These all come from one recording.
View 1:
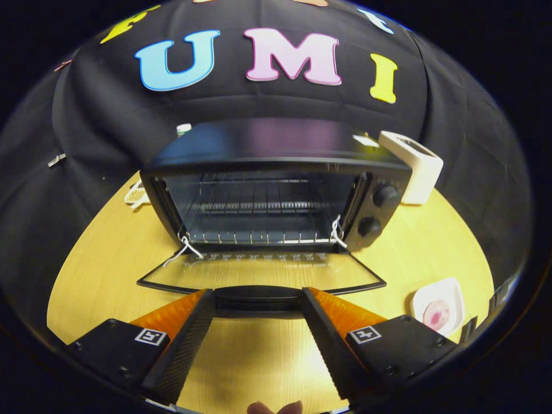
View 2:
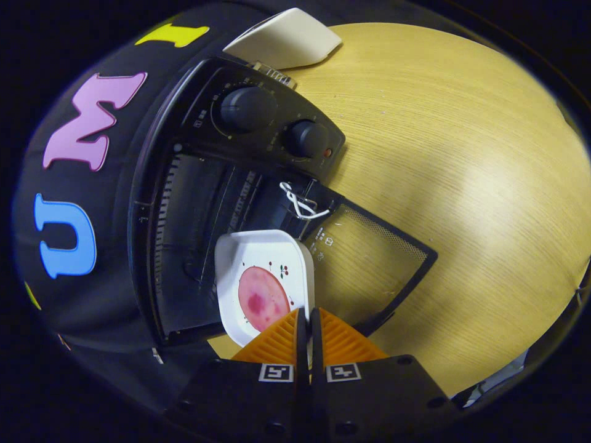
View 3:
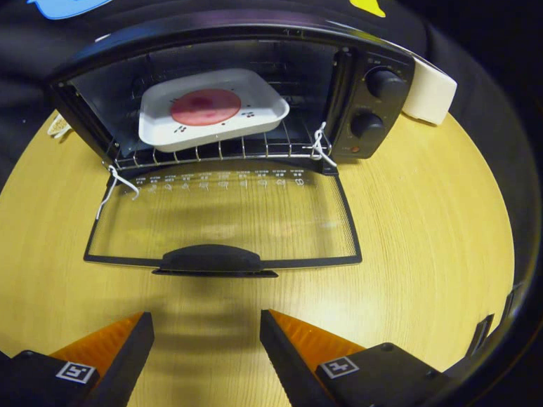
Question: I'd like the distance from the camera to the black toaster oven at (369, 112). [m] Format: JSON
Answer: {"answer_m": 0.212}

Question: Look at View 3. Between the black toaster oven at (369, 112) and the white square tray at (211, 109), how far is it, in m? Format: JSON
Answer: {"answer_m": 0.169}

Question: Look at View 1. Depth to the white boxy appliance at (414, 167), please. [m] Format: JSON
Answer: {"answer_m": 0.368}

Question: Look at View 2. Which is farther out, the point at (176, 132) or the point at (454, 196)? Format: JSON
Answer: {"answer": "point at (454, 196)"}

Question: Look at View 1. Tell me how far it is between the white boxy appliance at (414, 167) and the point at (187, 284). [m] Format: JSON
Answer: {"answer_m": 0.568}

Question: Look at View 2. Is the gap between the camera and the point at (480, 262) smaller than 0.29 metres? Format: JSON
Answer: {"answer": true}

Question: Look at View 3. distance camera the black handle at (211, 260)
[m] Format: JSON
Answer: {"answer_m": 0.220}

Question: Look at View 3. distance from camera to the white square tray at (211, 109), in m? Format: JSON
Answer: {"answer_m": 0.225}

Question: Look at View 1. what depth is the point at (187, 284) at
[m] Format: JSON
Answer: {"answer_m": 0.253}

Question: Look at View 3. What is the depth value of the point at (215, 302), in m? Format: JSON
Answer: {"answer_m": 0.206}

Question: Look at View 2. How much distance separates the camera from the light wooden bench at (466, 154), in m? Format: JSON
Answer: {"answer_m": 0.141}

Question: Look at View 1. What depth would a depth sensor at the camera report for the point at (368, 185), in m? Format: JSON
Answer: {"answer_m": 0.211}

